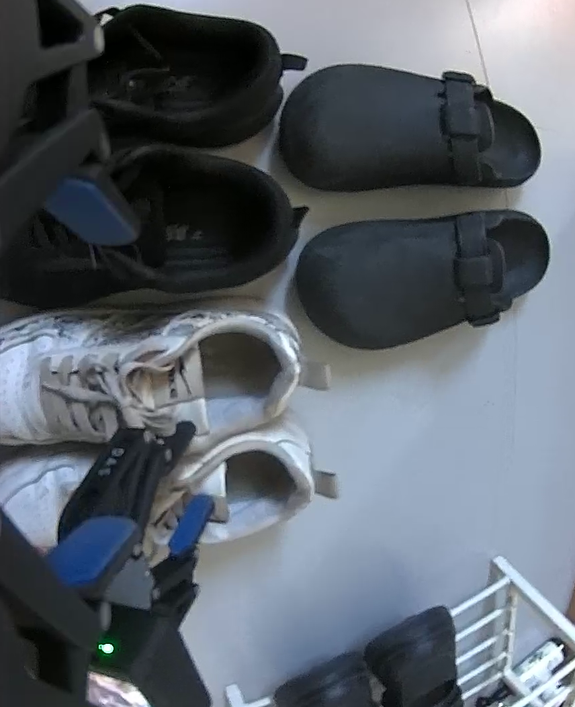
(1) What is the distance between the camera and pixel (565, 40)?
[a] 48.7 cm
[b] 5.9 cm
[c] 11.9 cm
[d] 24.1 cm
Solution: a
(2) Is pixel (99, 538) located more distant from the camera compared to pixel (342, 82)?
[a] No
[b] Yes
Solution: a
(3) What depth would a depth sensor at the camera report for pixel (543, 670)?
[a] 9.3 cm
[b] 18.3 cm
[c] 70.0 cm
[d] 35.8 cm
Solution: c
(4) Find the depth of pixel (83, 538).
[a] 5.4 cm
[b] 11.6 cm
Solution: b
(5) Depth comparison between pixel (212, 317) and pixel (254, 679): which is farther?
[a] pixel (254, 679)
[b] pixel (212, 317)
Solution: a
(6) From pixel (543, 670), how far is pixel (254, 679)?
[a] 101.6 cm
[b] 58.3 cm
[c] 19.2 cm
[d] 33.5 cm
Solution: b
